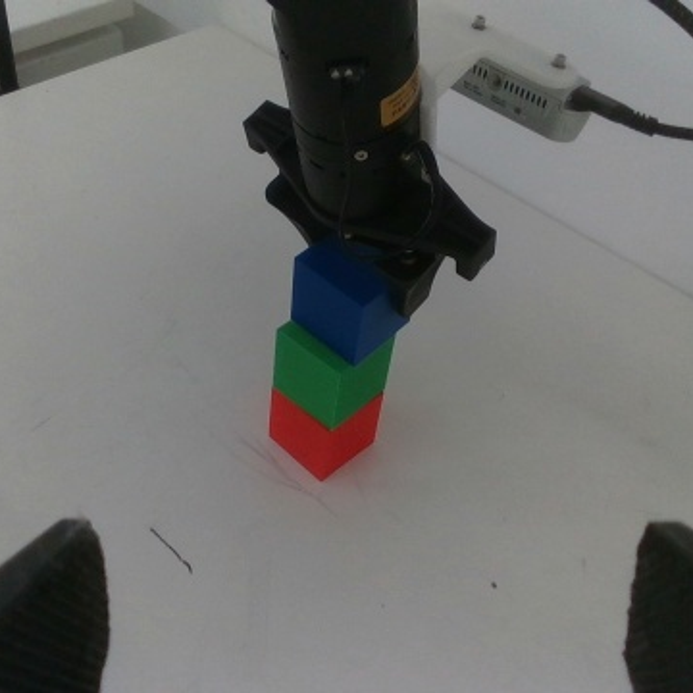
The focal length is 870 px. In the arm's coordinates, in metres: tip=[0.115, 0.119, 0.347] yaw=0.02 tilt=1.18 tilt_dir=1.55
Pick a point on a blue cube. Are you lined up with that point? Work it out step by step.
Blue cube: at (347, 314)
Spot straight below the gripper: below the image
Offset right in the image ≈ 0.023 m
Offset up in the image ≈ 0.278 m
Image right, in the arm's axes = (cos(yaw), sin(yaw)) = (cos(0.02), sin(0.02)) = (1.000, 0.020)
Image up, in the arm's axes = (-sin(yaw), cos(yaw)) = (-0.020, 1.000)
Move = offset right × image right + offset up × image up = 0.023 × (1.000, 0.020) + 0.278 × (-0.020, 1.000) = (0.017, 0.278) m
Target = tip + move = (0.115, 0.119) + (0.017, 0.278) = (0.132, 0.397) m
Length of the move = √(0.017² + 0.278²) = 0.279 m
Lined up (within 0.02 m)? 0.279 ≥ 0.02, so no
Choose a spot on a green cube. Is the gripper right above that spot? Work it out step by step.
Green cube: at (330, 385)
Spot straight below the gripper: below the image
Offset right in the image ≈ 0.021 m
Offset up in the image ≈ 0.280 m
Image right, in the arm's axes = (cos(yaw), sin(yaw)) = (cos(0.02), sin(0.02)) = (1.000, 0.020)
Image up, in the arm's axes = (-sin(yaw), cos(yaw)) = (-0.020, 1.000)
Move = offset right × image right + offset up × image up = 0.021 × (1.000, 0.020) + 0.280 × (-0.020, 1.000) = (0.015, 0.280) m
Target = tip + move = (0.115, 0.119) + (0.015, 0.280) = (0.130, 0.399) m
Length of the move = √(0.015² + 0.280²) = 0.280 m
Lined up (within 0.02 m)? 0.280 ≥ 0.02, so no
